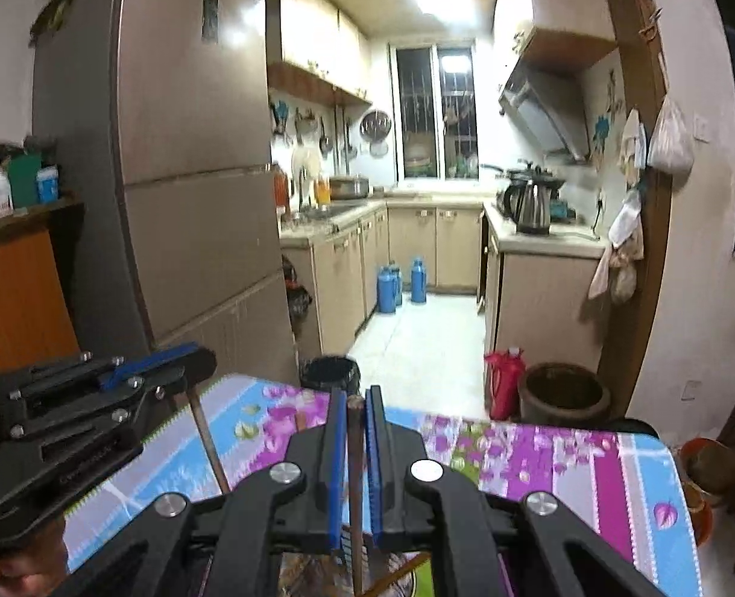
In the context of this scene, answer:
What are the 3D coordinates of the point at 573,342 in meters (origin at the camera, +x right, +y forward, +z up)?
(0.907, 1.444, -0.184)

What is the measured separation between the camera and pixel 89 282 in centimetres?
77.7

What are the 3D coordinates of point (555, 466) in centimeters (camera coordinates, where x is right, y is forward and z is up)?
(25.0, 40.6, -21.8)

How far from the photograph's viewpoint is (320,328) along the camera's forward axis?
5.861 feet

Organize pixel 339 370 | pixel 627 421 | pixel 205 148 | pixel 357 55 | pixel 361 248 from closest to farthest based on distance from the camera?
pixel 205 148 → pixel 627 421 → pixel 339 370 → pixel 361 248 → pixel 357 55

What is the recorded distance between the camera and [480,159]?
3.10 m

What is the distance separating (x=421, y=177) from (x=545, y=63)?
6.227ft

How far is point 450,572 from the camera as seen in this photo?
0.05 m

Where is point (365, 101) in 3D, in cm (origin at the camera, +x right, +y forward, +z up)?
(-1.0, 284.4, 168.7)

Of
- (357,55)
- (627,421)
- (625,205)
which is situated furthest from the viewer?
(357,55)

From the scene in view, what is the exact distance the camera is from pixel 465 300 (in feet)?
9.68

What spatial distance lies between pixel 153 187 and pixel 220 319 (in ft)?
1.33

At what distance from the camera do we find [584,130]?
1.62 m

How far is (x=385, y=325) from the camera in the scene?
102.51 inches

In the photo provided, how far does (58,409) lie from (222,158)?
93.1cm

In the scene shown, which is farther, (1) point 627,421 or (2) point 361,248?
(2) point 361,248

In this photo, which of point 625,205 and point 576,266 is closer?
point 625,205

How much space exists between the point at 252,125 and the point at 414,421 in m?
0.94

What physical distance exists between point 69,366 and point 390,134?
3.35 meters

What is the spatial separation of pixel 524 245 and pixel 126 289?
1.34 meters

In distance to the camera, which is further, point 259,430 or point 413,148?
point 413,148

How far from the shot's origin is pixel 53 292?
66.6 cm

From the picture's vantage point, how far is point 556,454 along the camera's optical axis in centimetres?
42.6
